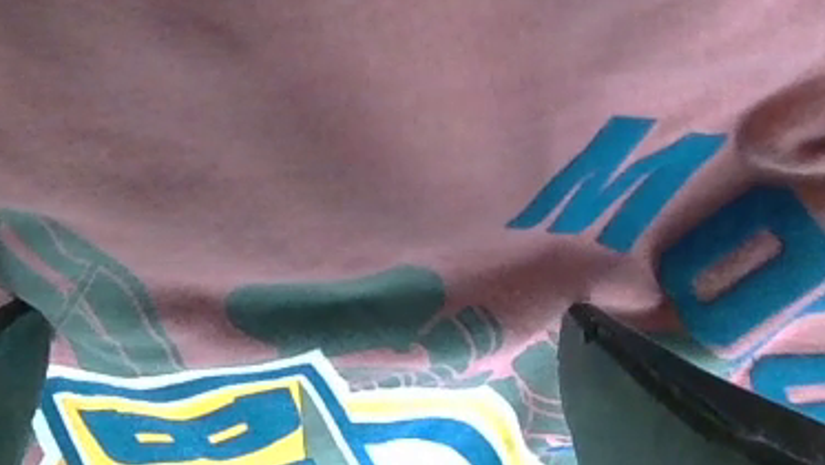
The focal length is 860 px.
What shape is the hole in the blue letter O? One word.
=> Rectangular
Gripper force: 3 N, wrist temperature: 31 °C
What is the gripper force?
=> The gripper force is 3 N.
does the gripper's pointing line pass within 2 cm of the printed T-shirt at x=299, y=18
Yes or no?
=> No.
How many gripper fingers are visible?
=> There are two gripper fingers visible.
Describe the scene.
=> A close-up shows dusky pink fabric, likely a T-shirt, printed with blue letters, grey-green shapes and a yellow, white and blue graphic. Dark gripper fingers reach in from the lower left and lower right. The cloth is wrinkled, with a fold at the upper right.
